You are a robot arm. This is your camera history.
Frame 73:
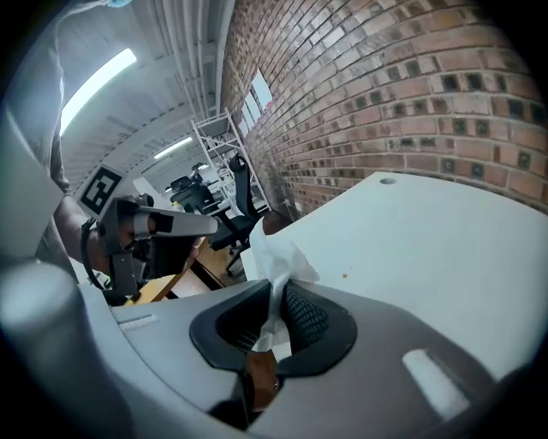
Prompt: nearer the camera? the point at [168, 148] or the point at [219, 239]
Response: point at [219, 239]

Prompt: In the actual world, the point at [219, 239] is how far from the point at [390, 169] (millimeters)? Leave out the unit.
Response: 1275

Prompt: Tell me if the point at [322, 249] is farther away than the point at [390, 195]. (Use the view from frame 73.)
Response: nope

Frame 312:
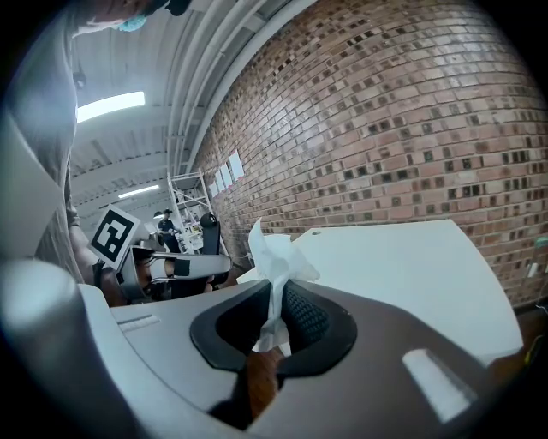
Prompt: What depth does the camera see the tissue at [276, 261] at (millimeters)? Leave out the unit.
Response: 107

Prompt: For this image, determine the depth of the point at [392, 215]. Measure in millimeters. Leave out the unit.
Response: 512

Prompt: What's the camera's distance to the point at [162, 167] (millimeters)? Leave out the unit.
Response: 2578

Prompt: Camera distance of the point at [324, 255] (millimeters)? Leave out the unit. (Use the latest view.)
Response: 490

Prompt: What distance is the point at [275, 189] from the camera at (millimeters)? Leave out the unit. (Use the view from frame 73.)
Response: 1731

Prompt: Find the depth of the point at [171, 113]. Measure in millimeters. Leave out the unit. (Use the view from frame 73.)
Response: 2073

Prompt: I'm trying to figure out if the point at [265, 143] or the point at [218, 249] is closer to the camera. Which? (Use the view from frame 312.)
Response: point at [265, 143]

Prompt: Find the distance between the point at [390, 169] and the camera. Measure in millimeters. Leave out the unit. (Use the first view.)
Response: 388

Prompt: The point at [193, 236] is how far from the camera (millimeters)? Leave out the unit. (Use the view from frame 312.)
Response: 2268

